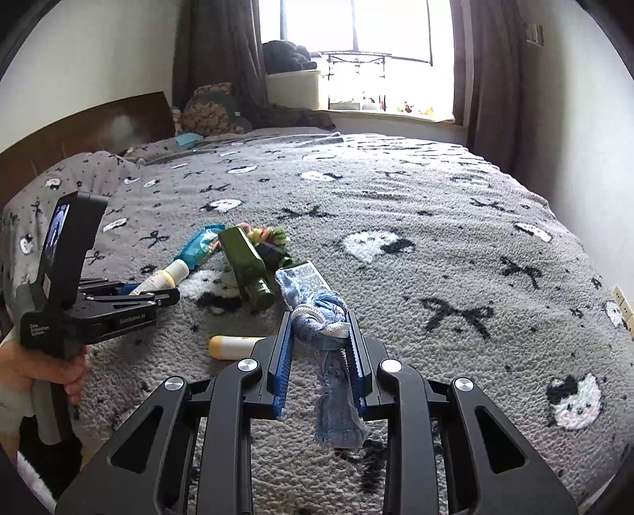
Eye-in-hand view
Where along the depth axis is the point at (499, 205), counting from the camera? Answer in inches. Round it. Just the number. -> 16
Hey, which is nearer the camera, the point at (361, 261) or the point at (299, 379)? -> point at (299, 379)
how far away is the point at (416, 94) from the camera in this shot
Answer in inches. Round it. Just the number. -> 69
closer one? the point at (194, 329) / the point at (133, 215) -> point at (194, 329)
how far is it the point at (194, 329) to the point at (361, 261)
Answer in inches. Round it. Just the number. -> 8
